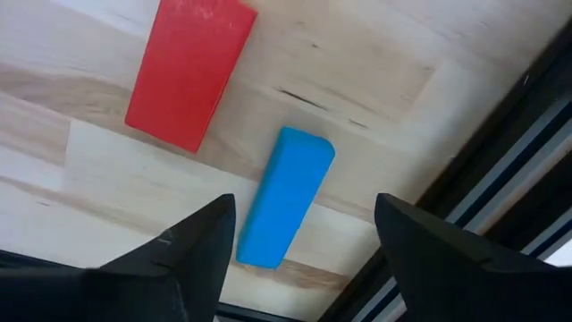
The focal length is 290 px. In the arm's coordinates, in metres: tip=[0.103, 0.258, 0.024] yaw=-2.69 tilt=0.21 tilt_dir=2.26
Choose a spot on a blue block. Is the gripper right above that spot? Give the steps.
Blue block: pixel (302, 153)
Spot straight below the gripper: (306, 176)
Error right in the picture ≈ -0.002 m
Error up in the picture ≈ 0.011 m
Picture right, in the arm's axes = (cos(yaw), sin(yaw)) = (cos(-2.69), sin(-2.69)) = (-0.900, -0.436)
Picture up, in the arm's axes = (-sin(yaw), cos(yaw)) = (0.436, -0.900)
Move = error right * picture right + error up * picture up = -0.002 * (-0.900, -0.436) + 0.011 * (0.436, -0.900) = (0.007, -0.009) m
Goal = tip + move = (0.103, 0.258) + (0.007, -0.009) = (0.110, 0.249) m
Length of the move = sqrt(0.007^2 + (-0.009)^2) = 0.011 m
Lined up (within 0.02 m)? 0.011 < 0.02, so yes
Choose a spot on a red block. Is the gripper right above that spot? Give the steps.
Red block: pixel (201, 27)
Spot straight below the gripper: (306, 176)
Error right in the picture ≈ -0.037 m
Error up in the picture ≈ 0.059 m
Picture right, in the arm's axes = (cos(yaw), sin(yaw)) = (cos(-2.69), sin(-2.69)) = (-0.900, -0.436)
Picture up, in the arm's axes = (-sin(yaw), cos(yaw)) = (0.436, -0.900)
Move = error right * picture right + error up * picture up = -0.037 * (-0.900, -0.436) + 0.059 * (0.436, -0.900) = (0.059, -0.037) m
Goal = tip + move = (0.103, 0.258) + (0.059, -0.037) = (0.162, 0.221) m
Length of the move = sqrt(0.059^2 + (-0.037)^2) = 0.070 m
Lined up (within 0.02 m)? 0.070 >= 0.02, so no
